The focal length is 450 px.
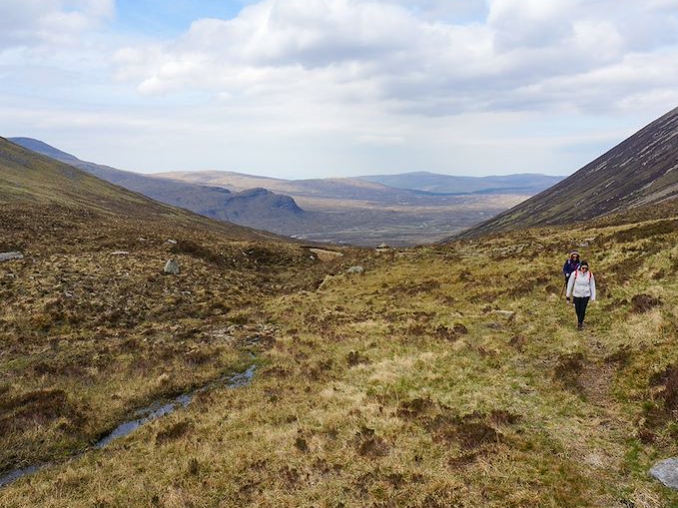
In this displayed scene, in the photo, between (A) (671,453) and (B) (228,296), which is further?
(B) (228,296)

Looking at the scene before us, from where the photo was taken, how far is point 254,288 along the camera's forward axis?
41961mm

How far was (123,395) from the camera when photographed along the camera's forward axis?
18.8 m

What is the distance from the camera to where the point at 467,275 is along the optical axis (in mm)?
38165

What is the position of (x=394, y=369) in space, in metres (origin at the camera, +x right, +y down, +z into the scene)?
(2.49, 5.14, 19.68)

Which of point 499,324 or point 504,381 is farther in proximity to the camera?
point 499,324

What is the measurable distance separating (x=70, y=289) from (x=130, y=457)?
22.3 metres

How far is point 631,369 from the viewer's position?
50.7 ft

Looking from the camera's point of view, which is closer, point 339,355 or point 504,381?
point 504,381

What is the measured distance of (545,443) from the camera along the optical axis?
12183 mm

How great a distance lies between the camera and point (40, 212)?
188 feet

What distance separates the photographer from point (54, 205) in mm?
67551

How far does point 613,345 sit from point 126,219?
7482cm

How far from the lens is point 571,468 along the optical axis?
1085cm

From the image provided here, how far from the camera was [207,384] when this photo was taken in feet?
66.8

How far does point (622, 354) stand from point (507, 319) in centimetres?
816

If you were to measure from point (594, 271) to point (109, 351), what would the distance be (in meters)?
30.9

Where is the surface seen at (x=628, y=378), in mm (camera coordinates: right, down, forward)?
(9964, 4299, 15040)

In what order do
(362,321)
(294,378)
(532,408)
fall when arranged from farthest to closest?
(362,321)
(294,378)
(532,408)

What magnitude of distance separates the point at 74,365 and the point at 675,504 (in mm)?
23586

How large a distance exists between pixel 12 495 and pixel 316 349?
14.1 meters

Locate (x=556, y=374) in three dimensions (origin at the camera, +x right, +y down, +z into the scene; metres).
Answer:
(8.24, 4.58, 16.61)

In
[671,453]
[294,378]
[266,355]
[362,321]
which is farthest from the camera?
[362,321]
